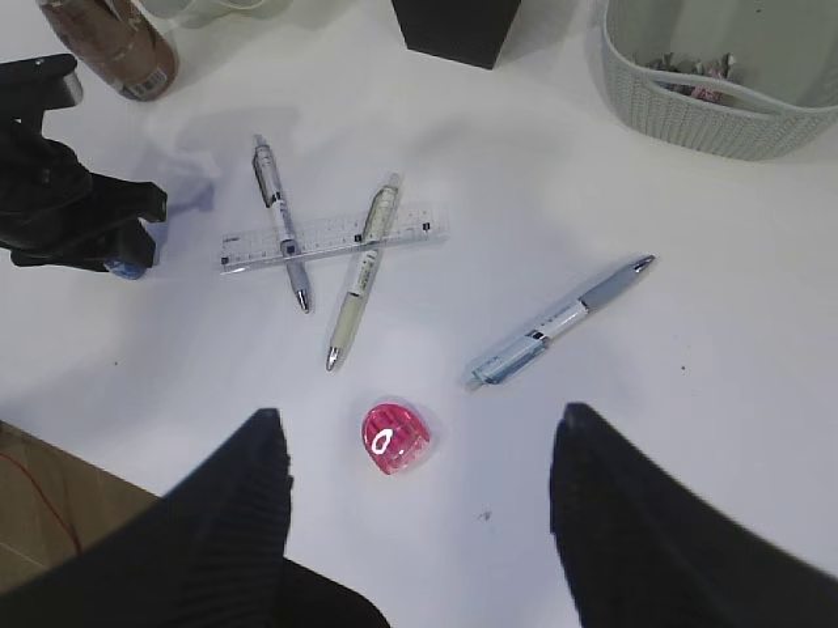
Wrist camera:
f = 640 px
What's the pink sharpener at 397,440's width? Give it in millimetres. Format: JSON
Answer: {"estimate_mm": 41}
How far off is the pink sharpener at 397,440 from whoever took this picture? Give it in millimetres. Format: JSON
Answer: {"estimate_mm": 404}
